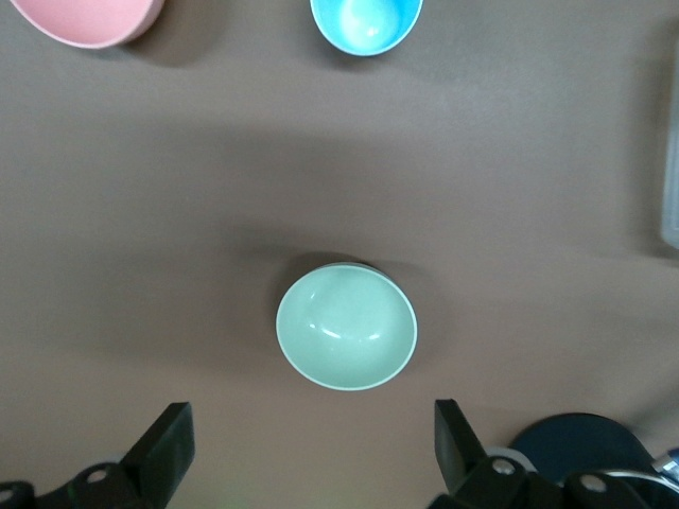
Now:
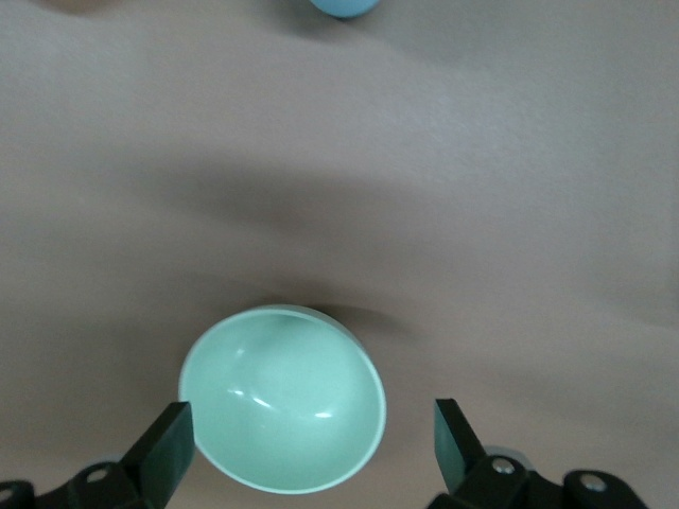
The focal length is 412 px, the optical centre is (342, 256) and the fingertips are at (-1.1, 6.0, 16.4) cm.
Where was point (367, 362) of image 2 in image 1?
[404, 296]
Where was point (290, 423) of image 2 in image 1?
[350, 345]
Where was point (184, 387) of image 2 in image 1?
[277, 326]
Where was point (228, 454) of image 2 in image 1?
[310, 367]
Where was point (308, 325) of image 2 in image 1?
[358, 274]
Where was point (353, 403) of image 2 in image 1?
[394, 328]
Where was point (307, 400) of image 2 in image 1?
[360, 328]
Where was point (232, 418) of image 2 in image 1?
[311, 344]
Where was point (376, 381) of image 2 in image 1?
[411, 309]
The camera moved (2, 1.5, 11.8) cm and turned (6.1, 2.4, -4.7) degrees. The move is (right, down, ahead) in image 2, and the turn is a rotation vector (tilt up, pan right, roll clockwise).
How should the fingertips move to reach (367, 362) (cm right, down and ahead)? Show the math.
Same point in image 1: (404, 296)
Lens distortion: small
Without the rotation = (404, 296) rotated by (-6.1, -2.4, 4.7) degrees = (382, 345)
Parallax in y = 345 - 362 = -17 px
Pixels from centre = 345 - 256 = 89 px
Depth = (focal length * move down - pixels from centre * move ahead) / parallax = (412 * 1.5 - 89 * 11.8) / (-17) = (618 - 1050.2) / (-17) = -432.2 / (-17) = 25.4 cm
Right of the camera = (x - centre x) * depth / focal length = (367 - 342) * 25.4 / 412 = 1.5 cm
Down from the camera = (y - centre y) * depth / focal length = (362 - 256) * 25.4 / 412 = 6.5 cm
Offset = (right, down, depth) - fingertips = (1.5, 6.5, 25.4) - (-1.1, 6.0, 16.4) = (2.6, 0.5, 9.0) cm
Would the fingertips close on that exact spot? no
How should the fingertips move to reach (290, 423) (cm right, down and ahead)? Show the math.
Same point in image 1: (350, 345)
Lens distortion: small
Without the rotation = (350, 345) rotated by (-6.1, -2.4, 4.7) degrees = (323, 392)
Parallax in x = 323 - 290 = 33 px
Pixels from centre = 323 - 342 = -19 px
Depth = (focal length * move right - pixels from centre * move ahead) / parallax = (412 * 2 - (-19) * 11.8) / 33 = (824 - (-224.2)) / 33 = 1048.2 / 33 = 31.8 cm
Right of the camera = (x - centre x) * depth / focal length = (290 - 342) * 31.8 / 412 = -4.0 cm
Down from the camera = (y - centre y) * depth / focal length = (423 - 256) * 31.8 / 412 = 12.9 cm
Offset = (right, down, depth) - fingertips = (-4.0, 12.9, 31.8) - (-1.1, 6.0, 16.4) = (-2.9, 6.9, 15.4) cm
Would the fingertips close on that exact spot? no
